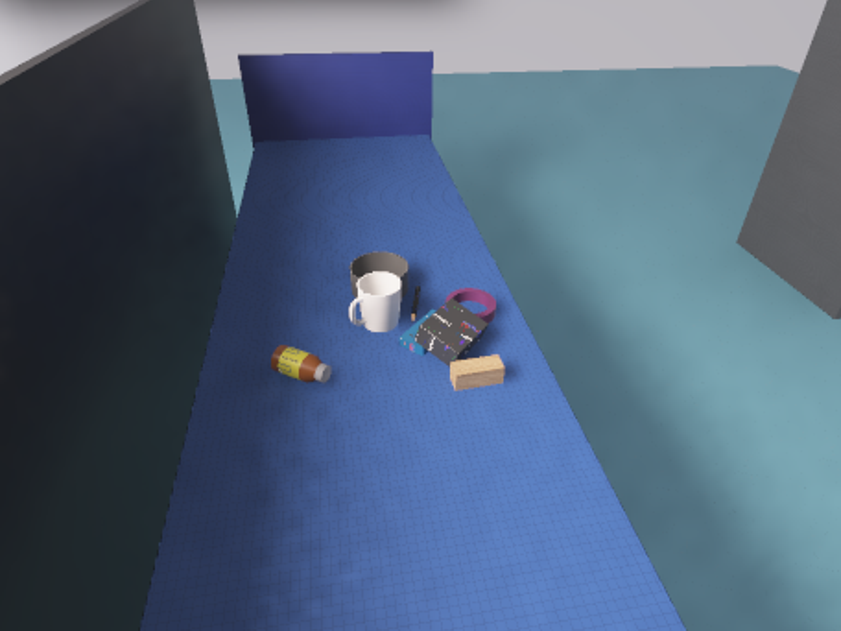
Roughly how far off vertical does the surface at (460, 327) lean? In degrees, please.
73 degrees.
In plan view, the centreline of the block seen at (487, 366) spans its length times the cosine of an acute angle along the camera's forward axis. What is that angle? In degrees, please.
77 degrees.
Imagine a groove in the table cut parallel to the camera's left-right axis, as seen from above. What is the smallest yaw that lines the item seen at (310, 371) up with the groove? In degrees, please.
26 degrees.
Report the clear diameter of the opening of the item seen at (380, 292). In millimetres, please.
77 millimeters.
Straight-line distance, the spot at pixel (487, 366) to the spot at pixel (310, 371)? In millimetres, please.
293 millimeters.
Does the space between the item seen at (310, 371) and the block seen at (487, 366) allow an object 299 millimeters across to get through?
No.
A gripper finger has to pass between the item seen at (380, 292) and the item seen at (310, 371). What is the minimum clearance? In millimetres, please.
106 millimeters.
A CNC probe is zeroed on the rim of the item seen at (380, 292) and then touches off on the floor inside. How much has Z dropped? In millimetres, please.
86 millimeters.
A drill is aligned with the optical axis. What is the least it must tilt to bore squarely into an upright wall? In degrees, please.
37 degrees.
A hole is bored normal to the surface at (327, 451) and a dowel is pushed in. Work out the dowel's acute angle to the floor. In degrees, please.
90 degrees.
